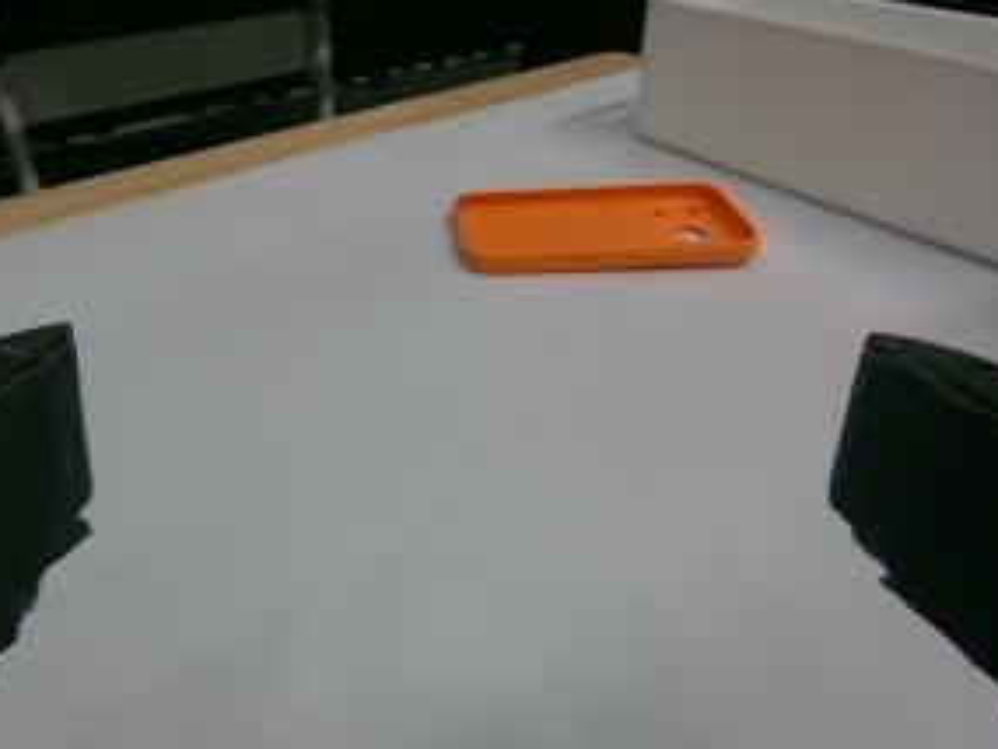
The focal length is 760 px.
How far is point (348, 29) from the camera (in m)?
2.405
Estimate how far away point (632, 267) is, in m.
0.385
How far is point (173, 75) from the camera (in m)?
1.746
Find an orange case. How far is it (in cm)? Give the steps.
Pixel: (660, 225)
Edges: (457, 233), (748, 222)
Apparent size = √((748 - 457)² + (233 - 222)²) = 291 px
Actual size ≈ 15.4 cm
Depth = focal length · actual size / apparent size = 760 · 15.4 / 291 = 40.2 cm
